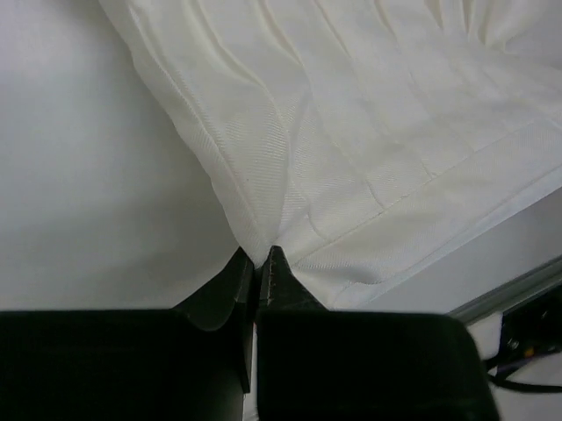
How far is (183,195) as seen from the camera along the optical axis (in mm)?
242

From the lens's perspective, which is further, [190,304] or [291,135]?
[291,135]

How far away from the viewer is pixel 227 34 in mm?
205

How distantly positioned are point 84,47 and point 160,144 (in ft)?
0.224

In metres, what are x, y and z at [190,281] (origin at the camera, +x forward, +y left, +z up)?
(0.262, 0.064, -0.051)

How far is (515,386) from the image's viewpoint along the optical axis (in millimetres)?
509

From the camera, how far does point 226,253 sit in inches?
10.55

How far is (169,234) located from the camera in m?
0.247

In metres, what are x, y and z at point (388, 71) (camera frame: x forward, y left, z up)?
(0.272, -0.091, 0.113)

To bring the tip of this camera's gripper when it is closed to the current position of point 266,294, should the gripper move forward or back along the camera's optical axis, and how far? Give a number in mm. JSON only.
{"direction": "back", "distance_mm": 58}

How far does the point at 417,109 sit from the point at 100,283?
281 mm

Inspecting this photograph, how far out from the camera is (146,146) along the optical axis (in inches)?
8.84

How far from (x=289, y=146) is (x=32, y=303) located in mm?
198

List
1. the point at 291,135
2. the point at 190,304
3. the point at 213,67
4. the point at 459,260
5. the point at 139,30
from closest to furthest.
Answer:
the point at 190,304
the point at 139,30
the point at 213,67
the point at 291,135
the point at 459,260

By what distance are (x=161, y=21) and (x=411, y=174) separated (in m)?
0.198

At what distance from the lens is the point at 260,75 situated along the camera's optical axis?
21.8 centimetres

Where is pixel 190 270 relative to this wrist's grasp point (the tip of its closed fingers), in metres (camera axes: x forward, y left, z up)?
(0.110, 0.058, -0.026)

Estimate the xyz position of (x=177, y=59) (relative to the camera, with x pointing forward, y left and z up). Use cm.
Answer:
(18.5, 5.2, 8.4)

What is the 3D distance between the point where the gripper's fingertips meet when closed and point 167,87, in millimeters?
106

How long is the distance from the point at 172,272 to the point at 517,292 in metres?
0.450

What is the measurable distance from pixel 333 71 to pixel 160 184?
0.483 ft

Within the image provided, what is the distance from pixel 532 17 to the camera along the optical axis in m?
0.339

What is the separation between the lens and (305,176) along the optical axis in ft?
0.783

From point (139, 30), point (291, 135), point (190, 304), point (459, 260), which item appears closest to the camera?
point (190, 304)

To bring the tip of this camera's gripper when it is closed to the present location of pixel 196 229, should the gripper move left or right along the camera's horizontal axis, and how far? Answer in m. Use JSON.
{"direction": "left", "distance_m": 0.052}

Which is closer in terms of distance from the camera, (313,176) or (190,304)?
(190,304)

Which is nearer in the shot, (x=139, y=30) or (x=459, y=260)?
(x=139, y=30)
